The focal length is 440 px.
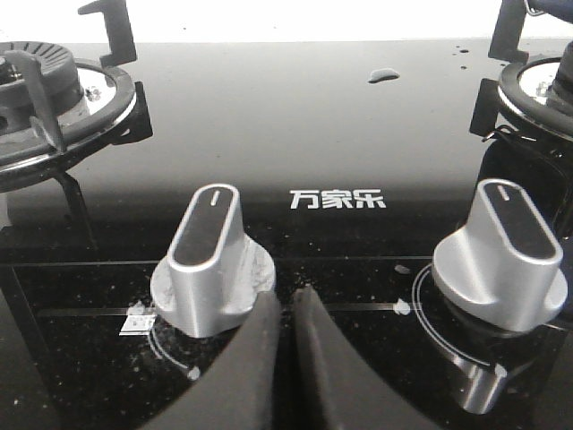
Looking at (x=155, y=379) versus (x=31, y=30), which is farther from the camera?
(x=31, y=30)

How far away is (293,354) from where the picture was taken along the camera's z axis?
10.2 centimetres

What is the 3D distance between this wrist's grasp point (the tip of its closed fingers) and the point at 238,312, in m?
0.03

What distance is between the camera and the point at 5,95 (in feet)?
0.81

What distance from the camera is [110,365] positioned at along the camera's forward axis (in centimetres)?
14.8

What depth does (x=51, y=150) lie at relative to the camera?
0.841ft

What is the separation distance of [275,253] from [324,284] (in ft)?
0.09

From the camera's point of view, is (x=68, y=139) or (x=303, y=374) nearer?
(x=303, y=374)

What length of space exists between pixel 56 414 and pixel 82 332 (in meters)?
0.03

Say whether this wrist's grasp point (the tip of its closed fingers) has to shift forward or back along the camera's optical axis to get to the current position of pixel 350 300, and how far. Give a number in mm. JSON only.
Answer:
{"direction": "forward", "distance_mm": 52}

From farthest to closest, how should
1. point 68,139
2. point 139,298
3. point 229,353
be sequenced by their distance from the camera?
point 68,139, point 139,298, point 229,353

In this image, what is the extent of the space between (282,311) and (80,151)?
0.17 metres

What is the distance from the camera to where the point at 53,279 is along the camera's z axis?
0.595 ft

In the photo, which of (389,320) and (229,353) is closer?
(229,353)

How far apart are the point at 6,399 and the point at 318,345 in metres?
0.11

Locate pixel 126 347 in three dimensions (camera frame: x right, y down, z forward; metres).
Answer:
(-0.055, 0.052, 0.153)

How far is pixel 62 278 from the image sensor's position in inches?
7.13

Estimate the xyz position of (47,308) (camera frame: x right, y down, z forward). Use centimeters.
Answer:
(-9.0, 4.2, 16.8)

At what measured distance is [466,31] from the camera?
0.52 metres

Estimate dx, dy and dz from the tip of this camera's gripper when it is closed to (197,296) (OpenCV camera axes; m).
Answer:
(-0.026, -0.004, 0.013)

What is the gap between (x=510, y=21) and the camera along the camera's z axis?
0.34 m

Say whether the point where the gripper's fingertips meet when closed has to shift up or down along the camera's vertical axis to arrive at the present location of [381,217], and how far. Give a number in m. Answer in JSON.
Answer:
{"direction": "up", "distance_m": 0.023}

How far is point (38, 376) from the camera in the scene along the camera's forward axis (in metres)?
0.14

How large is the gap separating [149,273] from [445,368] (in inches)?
4.60

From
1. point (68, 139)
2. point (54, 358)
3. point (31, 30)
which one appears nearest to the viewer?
point (54, 358)

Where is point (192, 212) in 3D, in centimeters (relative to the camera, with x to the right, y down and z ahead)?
(-3.1, 0.5, 14.6)
